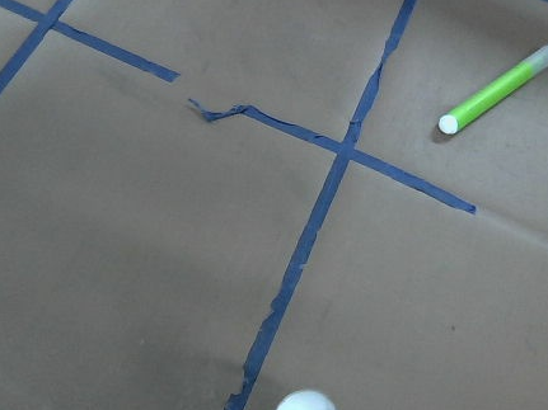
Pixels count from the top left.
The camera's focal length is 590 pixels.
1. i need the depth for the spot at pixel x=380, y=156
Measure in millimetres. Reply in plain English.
Roughly 433 millimeters.
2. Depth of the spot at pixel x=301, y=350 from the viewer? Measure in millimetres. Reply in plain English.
The camera is 359 millimeters from the spot at pixel x=301, y=350.
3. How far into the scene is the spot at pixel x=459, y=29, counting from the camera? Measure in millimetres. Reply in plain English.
Looks like 503 millimeters.
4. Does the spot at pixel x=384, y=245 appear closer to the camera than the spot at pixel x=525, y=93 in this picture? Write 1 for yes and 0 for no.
1
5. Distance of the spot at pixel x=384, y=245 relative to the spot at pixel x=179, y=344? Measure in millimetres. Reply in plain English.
approx 152 millimeters
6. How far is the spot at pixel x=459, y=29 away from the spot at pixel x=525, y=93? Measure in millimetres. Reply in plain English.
Somewhere around 77 millimeters.
